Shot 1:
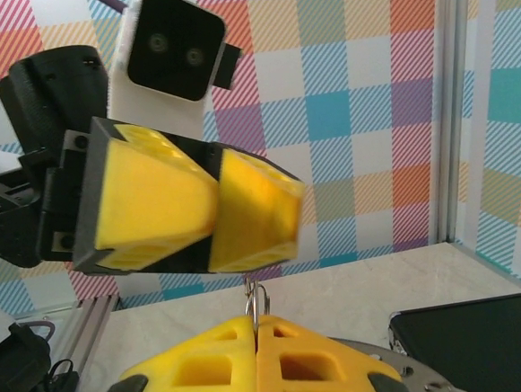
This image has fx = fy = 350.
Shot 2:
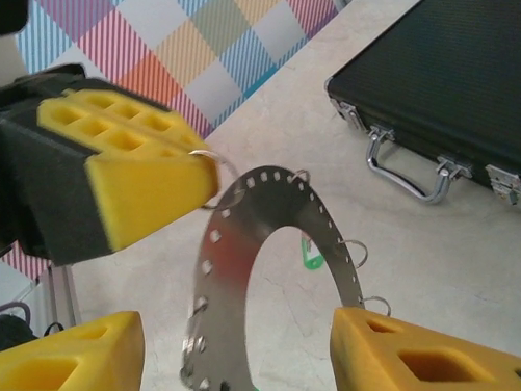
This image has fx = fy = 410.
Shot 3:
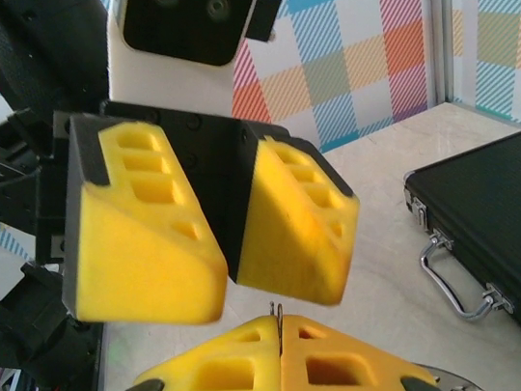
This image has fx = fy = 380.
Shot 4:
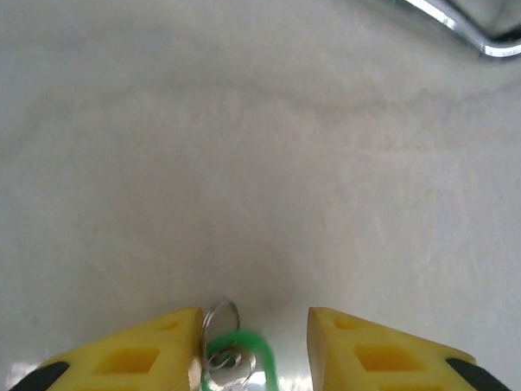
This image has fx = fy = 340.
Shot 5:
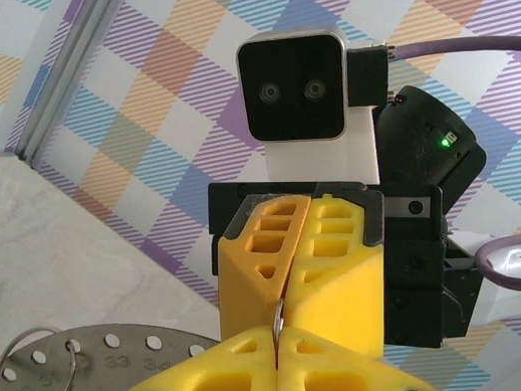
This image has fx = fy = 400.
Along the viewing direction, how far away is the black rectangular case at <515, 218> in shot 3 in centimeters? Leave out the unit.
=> 37.6
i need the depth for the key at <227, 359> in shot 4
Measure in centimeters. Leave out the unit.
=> 9.6
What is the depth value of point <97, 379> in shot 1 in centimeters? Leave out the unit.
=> 50.5
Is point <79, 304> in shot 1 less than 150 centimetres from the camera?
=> yep
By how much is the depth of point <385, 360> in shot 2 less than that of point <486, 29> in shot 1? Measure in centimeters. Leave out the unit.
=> 55.2
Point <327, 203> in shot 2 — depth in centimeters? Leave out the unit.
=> 45.6
